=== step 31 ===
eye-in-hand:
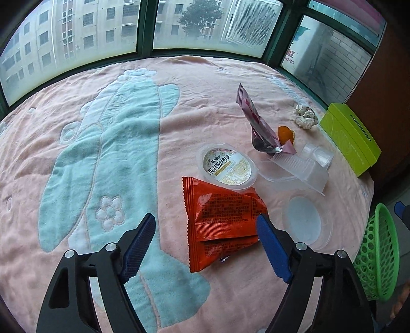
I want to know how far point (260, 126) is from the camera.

18.9 centimetres

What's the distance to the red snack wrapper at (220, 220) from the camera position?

13.7 centimetres

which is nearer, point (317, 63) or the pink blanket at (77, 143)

the pink blanket at (77, 143)

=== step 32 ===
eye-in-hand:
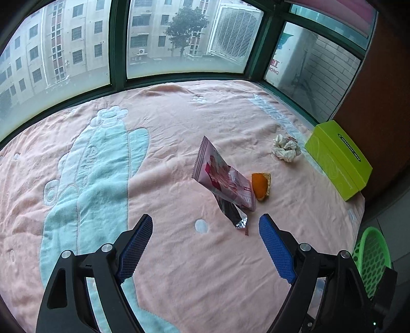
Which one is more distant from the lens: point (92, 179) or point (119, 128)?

point (119, 128)

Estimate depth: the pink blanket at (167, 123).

33.2 centimetres

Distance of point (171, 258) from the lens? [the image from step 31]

13.6 centimetres

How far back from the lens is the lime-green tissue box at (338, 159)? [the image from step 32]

29.2 centimetres

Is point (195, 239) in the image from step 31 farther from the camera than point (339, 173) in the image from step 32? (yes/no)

no

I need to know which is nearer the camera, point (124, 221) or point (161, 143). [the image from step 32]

point (124, 221)

